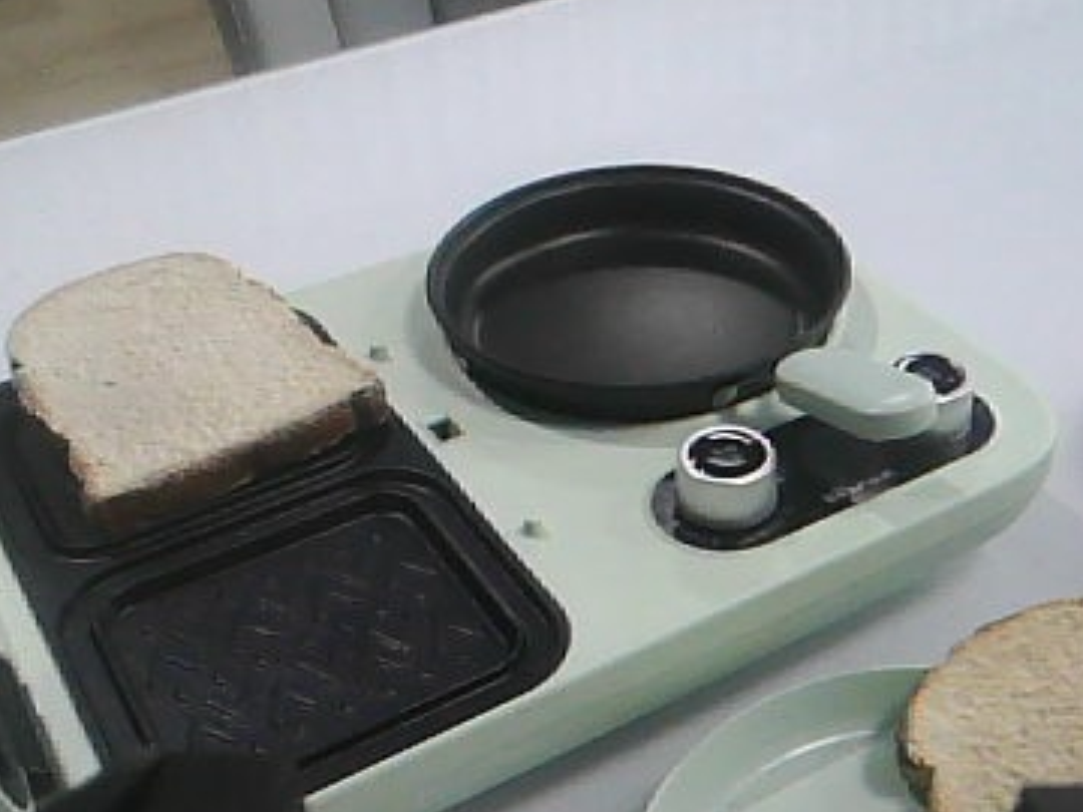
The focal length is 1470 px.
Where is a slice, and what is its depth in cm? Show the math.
Location: (178, 380)
Edges: (52, 431), (301, 318)
Span in pixels = sqrt((301 - 52)^2 + (431 - 318)^2) = 273 px
Physical span: about 9.9 cm
Distance from the camera = focal length * physical span / span in pixels = 1470 * 9.9 / 273 = 53.3 cm
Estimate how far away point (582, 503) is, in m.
0.499
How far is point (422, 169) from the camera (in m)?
0.814
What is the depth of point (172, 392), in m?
0.528
